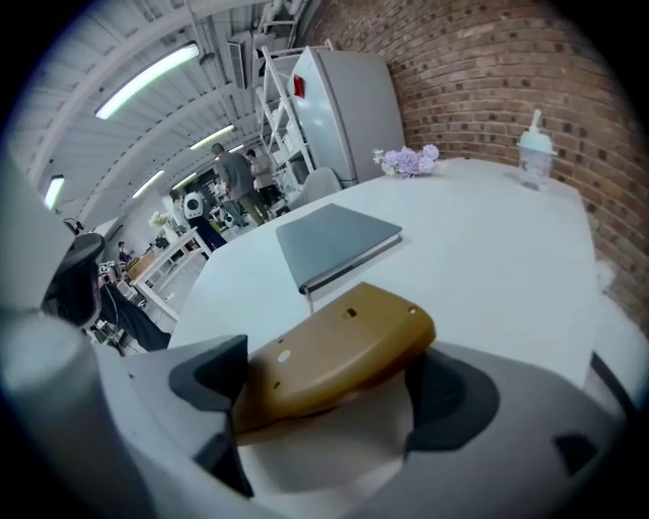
When the surface at (x=432, y=244) and the surface at (x=333, y=225) are compared by camera distance, the farther is the surface at (x=333, y=225).
For the surface at (x=421, y=227) versus the surface at (x=385, y=263), closer to the camera is the surface at (x=385, y=263).
The surface at (x=333, y=225) lies at a distance from the surface at (x=260, y=148) of about 6468 millimeters.
The camera's distance to the surface at (x=260, y=148) is greater than its distance to the surface at (x=402, y=233) by 4399 millimeters.
Taking depth into account, the surface at (x=421, y=227) and the surface at (x=432, y=244) are 46 millimeters apart.
The surface at (x=184, y=236) is at a depth of 1191 millimeters.
